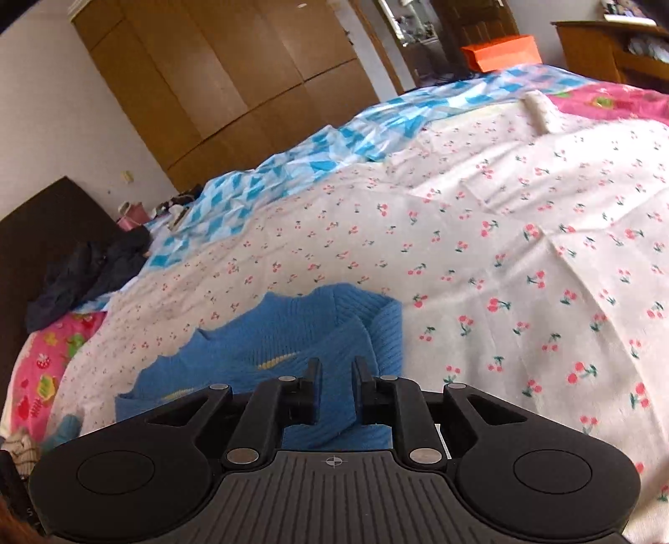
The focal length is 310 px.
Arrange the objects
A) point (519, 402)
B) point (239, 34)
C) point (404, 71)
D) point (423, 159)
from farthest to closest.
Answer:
point (404, 71)
point (239, 34)
point (423, 159)
point (519, 402)

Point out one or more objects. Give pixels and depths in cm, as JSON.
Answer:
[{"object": "sweater", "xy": [259, 347], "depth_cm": 29.0}, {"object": "orange box", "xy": [502, 52], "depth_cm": 70.6}]

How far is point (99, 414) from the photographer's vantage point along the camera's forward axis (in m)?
0.349

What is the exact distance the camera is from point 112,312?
0.644m

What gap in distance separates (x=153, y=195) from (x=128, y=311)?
5.679 ft

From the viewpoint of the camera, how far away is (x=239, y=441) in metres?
0.060

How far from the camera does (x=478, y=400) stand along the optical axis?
3.11 inches

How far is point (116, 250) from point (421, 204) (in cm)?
96.9

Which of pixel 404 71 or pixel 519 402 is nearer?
pixel 519 402

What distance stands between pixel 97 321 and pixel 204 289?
1.704ft

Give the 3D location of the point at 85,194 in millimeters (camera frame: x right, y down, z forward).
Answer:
(-1277, -485, 1167)

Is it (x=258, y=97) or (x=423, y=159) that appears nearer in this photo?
(x=423, y=159)

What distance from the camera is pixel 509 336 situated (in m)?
0.189

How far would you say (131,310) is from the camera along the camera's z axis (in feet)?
1.921

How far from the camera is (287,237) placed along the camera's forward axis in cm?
44.9

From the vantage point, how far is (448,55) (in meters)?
2.836

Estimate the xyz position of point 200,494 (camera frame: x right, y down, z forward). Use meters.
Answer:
(-0.024, 0.037, 0.043)

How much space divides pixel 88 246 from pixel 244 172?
0.633 metres
